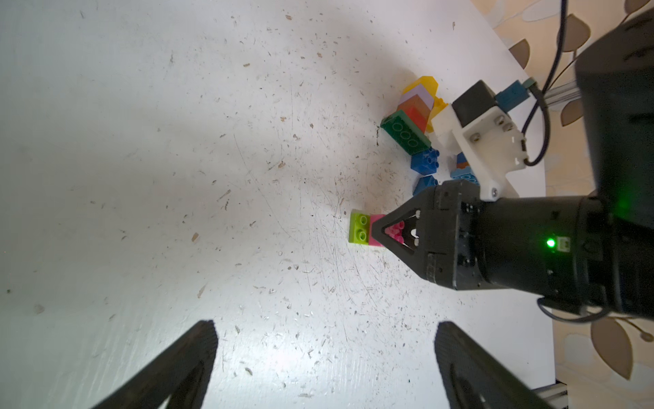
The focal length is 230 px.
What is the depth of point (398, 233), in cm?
22.3
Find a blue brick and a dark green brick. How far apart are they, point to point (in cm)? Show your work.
Blue brick: at (425, 159), depth ≈ 30.5 cm
Dark green brick: at (398, 125), depth ≈ 28.9 cm
Offset across the image ≈ 5.6 cm
Depth offset = 30.5 - 28.9 = 1.6 cm
Distance = sqrt(offset across the image^2 + depth offset^2) = sqrt(5.6^2 + 1.6^2) = 5.8 cm
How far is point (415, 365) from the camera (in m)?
0.284
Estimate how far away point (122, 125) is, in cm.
16.0
